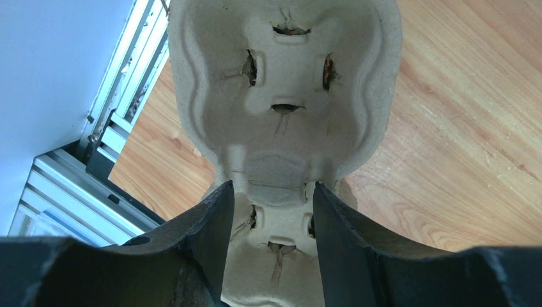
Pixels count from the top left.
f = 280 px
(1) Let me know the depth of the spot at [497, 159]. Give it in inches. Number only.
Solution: 8.0
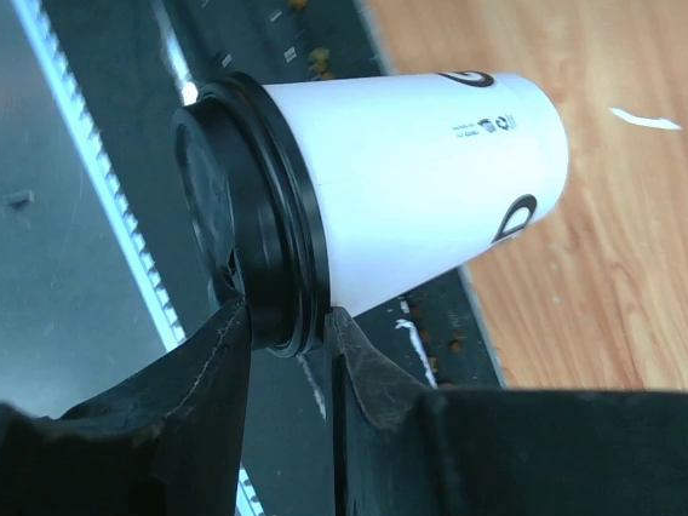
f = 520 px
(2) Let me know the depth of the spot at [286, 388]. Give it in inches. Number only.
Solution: 11.1
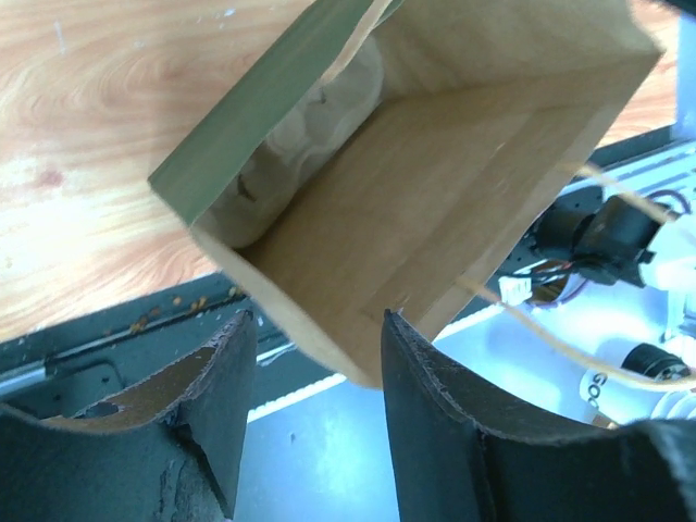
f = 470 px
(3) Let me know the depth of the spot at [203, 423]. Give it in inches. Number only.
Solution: 2.9
